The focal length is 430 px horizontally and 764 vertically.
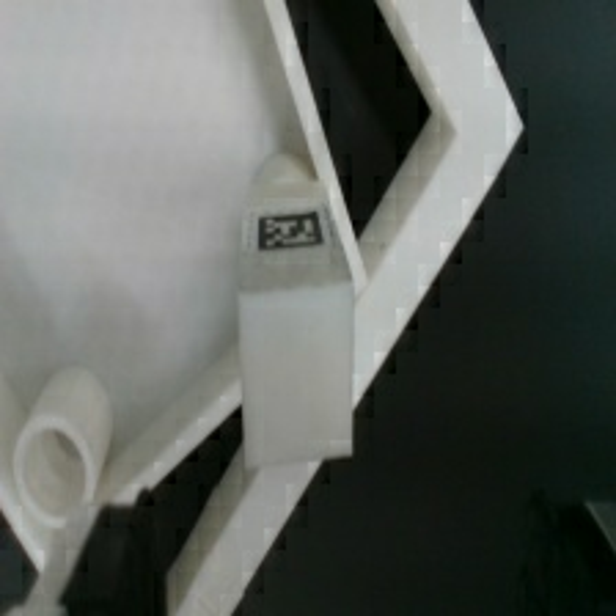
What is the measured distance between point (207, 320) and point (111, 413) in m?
0.05

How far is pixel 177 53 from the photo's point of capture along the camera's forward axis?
7.10 inches

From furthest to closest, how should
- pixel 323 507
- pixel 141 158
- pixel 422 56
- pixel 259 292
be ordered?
1. pixel 323 507
2. pixel 141 158
3. pixel 422 56
4. pixel 259 292

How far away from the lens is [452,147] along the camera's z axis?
0.17 metres

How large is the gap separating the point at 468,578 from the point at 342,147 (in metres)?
0.17

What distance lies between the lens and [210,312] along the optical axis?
206mm

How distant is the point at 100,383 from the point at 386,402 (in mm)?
141

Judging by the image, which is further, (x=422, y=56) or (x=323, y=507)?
(x=323, y=507)

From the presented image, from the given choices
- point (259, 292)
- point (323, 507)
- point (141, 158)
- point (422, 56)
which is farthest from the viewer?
point (323, 507)

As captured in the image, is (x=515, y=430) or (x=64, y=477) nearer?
(x=64, y=477)

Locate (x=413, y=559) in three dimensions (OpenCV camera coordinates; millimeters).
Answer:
(58, 83, 250)

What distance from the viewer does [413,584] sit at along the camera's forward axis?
10.02 inches

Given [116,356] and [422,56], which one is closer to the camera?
[422,56]

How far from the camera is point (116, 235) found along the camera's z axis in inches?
7.64

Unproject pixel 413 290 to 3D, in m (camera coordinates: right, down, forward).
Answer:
(0.043, -0.003, 0.182)

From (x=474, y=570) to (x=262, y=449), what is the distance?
19.4cm

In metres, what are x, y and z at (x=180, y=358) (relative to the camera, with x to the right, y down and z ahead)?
(-0.064, 0.015, 0.209)

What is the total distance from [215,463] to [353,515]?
0.251 ft

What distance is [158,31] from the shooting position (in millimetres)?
178

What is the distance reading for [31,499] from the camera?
18.9 cm

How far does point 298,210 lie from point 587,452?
198 mm

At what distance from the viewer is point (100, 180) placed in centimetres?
18.8

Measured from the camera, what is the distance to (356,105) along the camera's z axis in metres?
0.19
